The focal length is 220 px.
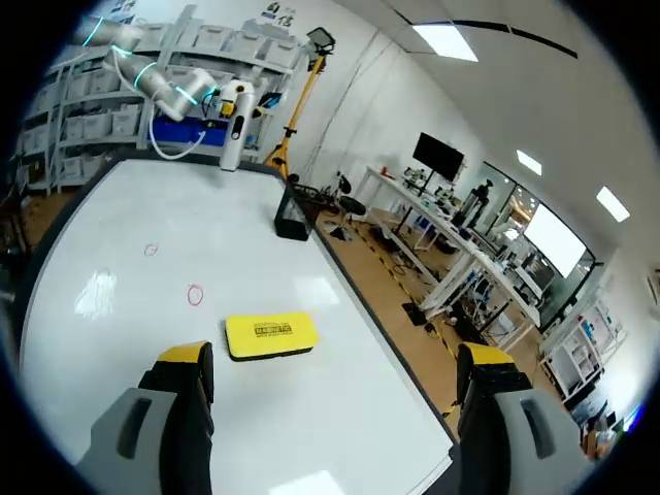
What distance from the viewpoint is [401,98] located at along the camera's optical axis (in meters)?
2.53

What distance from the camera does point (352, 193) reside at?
10.769 feet

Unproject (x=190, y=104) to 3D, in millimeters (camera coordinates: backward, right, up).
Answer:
(-410, -418, 426)

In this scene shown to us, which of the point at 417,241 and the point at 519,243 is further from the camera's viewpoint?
the point at 417,241

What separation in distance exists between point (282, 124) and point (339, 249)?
154.5 centimetres

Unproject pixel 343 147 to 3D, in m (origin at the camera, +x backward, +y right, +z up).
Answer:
(-2.707, 0.113, 1.415)

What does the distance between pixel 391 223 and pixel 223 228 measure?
3252 mm

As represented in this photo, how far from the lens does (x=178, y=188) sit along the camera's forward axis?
41.3cm

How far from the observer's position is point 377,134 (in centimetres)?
279.1

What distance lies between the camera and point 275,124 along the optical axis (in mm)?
2051

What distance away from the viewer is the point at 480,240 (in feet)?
9.01

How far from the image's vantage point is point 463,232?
162.9 cm

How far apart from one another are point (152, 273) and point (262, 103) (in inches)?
74.50

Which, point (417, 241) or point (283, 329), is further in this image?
point (417, 241)

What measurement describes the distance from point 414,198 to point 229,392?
7.034 feet

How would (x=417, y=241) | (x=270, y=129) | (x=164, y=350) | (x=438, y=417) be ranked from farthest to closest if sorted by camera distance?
(x=417, y=241), (x=270, y=129), (x=438, y=417), (x=164, y=350)

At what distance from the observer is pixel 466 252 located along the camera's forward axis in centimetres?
149.1

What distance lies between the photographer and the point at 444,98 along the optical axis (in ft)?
9.19

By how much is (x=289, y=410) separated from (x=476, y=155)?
6.01 m

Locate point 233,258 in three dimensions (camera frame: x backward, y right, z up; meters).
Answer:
(-0.333, -0.169, -0.010)

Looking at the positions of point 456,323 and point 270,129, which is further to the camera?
point 456,323

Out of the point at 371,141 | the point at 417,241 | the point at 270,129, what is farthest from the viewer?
the point at 417,241

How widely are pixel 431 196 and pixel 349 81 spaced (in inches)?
75.35
